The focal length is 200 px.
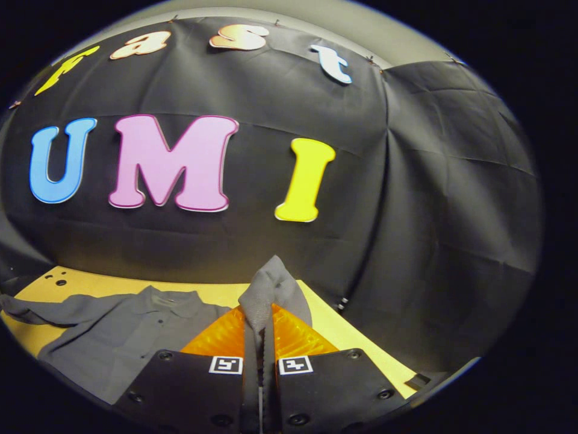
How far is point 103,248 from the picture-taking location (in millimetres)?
422

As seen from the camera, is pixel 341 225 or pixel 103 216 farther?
pixel 341 225

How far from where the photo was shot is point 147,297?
0.42 metres

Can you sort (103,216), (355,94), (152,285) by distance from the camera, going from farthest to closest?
(355,94) > (152,285) > (103,216)

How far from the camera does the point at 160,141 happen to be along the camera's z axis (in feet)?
1.33

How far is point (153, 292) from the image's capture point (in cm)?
45.8

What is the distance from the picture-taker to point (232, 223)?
0.59 meters

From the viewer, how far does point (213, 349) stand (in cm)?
6.7

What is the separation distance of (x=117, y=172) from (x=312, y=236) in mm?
721

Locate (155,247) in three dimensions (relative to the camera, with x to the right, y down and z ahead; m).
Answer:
(-0.420, 0.110, 0.503)

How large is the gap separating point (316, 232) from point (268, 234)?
0.20 m

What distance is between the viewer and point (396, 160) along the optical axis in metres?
0.75

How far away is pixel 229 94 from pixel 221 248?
1.835 feet

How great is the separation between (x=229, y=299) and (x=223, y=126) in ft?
1.99

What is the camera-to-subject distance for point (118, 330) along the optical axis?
249mm

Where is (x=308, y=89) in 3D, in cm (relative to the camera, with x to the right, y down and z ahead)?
(9.4, -51.8, 55.8)

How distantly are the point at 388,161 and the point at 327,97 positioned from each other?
41.5 cm

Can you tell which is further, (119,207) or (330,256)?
(330,256)

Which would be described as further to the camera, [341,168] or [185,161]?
[341,168]

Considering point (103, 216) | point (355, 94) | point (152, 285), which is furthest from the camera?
point (355, 94)

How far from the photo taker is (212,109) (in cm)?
44.5

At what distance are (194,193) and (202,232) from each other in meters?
0.15

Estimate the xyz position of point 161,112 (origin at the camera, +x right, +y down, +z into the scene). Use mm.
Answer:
(-341, -344, 381)
